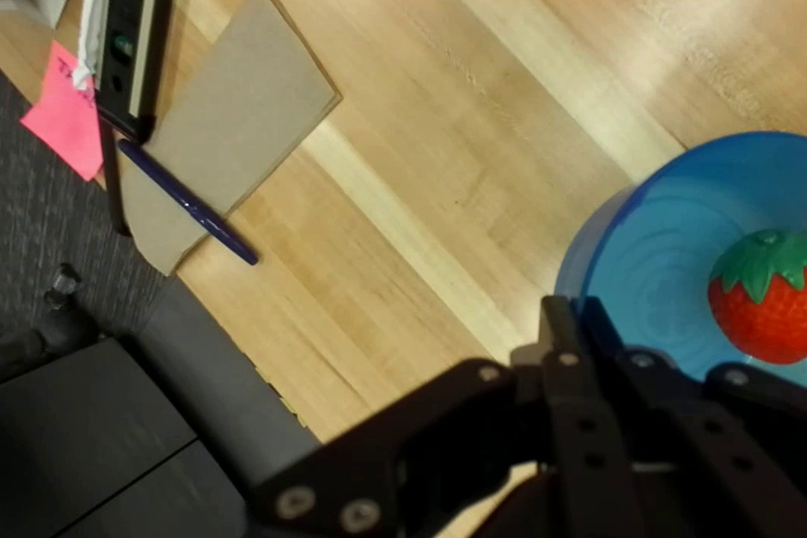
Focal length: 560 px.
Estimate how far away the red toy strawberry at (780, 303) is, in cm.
18.5
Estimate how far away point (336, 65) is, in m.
0.327
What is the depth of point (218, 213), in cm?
40.7
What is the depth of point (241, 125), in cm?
37.0
